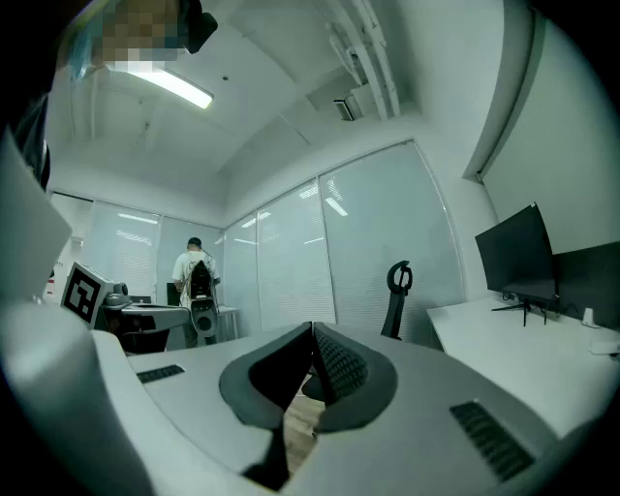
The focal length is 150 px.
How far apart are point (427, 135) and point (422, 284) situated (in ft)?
5.62

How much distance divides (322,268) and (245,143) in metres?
3.29

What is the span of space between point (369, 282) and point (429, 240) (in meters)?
0.69

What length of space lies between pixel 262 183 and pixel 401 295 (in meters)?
2.86

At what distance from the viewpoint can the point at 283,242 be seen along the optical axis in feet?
6.80

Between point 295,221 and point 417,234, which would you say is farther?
point 295,221

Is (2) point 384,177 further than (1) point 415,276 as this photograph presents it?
Yes

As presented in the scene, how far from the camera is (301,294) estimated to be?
1.77 meters

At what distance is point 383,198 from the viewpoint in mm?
1422

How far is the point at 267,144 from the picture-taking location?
9.045ft

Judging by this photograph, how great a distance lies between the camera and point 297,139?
7.660 feet

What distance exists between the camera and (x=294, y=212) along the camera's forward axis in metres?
2.06

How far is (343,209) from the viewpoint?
1.65 meters

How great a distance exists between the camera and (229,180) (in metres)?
3.52

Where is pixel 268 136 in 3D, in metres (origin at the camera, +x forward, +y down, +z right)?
(2.816, -2.579, -0.976)

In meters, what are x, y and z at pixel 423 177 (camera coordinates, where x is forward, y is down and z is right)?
(1.212, -0.731, 1.165)

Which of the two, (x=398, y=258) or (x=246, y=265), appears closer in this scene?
(x=398, y=258)

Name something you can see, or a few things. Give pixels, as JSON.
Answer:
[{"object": "person", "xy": [197, 288]}]
